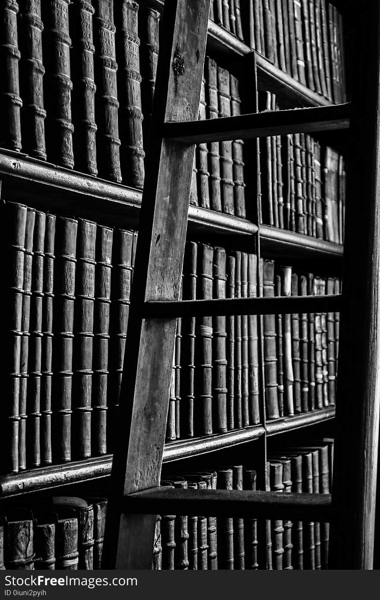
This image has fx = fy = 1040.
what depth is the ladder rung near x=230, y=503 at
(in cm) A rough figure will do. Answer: roughly 175 cm
